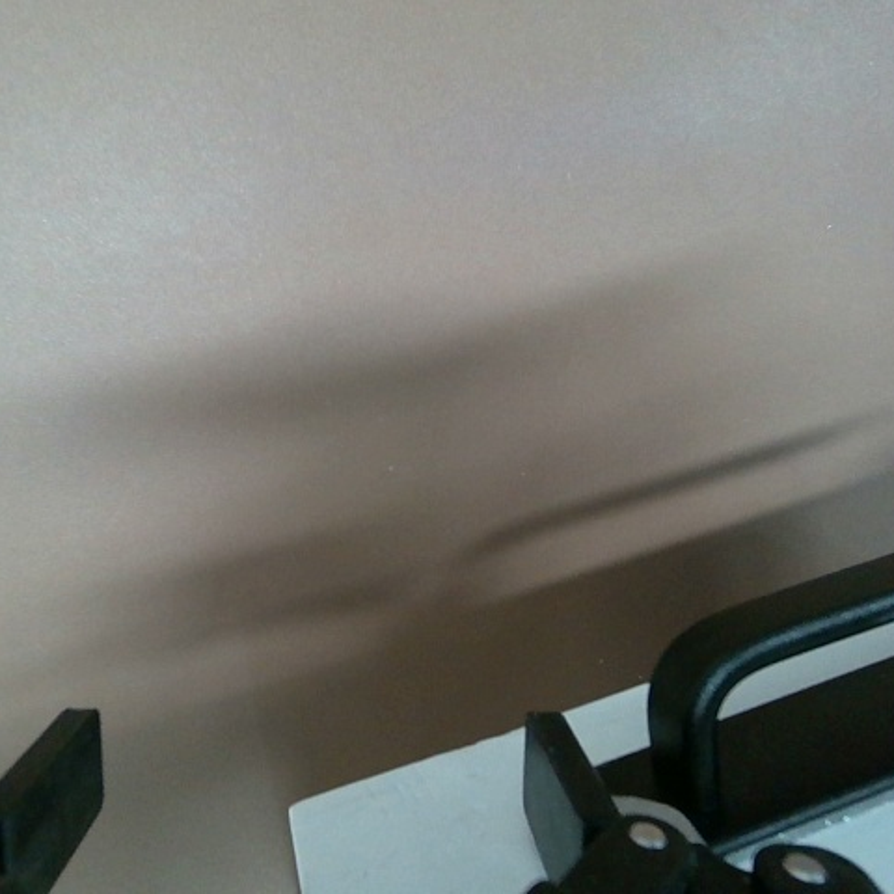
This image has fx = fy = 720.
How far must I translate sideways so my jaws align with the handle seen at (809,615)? Right: 10.0 centimetres.
